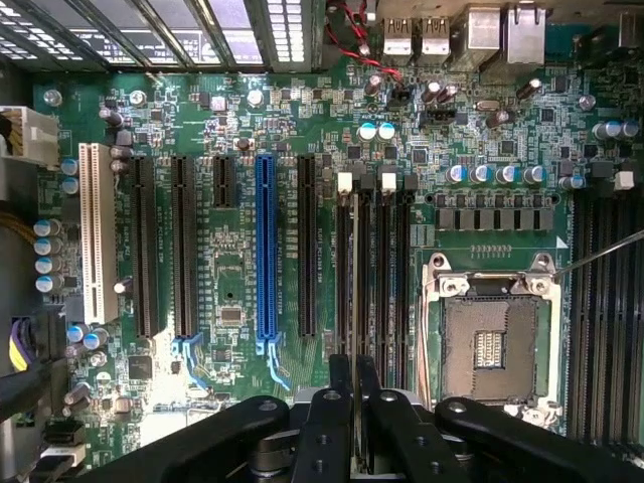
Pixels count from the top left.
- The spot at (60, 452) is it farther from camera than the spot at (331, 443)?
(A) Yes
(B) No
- (A)
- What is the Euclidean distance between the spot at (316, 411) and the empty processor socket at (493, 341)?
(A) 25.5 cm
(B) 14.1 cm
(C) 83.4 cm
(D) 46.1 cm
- (B)
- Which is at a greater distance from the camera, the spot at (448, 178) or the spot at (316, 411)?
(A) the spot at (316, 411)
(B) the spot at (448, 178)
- (B)
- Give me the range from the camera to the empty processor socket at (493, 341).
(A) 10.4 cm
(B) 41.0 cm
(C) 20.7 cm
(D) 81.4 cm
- (C)
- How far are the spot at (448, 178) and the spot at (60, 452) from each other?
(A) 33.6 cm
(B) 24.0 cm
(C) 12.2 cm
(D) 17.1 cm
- (B)
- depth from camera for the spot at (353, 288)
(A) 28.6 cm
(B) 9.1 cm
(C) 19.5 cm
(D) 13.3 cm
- (C)
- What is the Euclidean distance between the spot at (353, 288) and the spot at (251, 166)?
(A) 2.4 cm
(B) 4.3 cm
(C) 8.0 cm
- (C)
